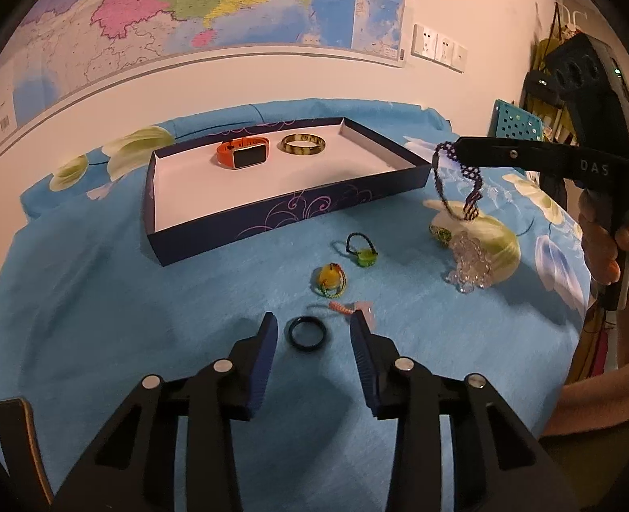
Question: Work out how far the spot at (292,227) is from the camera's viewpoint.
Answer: 0.20 m, roughly.

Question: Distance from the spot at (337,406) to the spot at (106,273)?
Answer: Close to 0.20 m.

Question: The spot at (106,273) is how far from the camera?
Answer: 0.15 m, roughly.

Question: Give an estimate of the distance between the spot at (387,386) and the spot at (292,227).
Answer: roughly 0.16 m

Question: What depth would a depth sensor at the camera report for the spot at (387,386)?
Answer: 0.07 m, roughly.

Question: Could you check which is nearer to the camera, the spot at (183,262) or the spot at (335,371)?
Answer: The spot at (335,371) is nearer.

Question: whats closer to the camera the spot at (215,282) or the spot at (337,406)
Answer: The nearer one is the spot at (337,406).

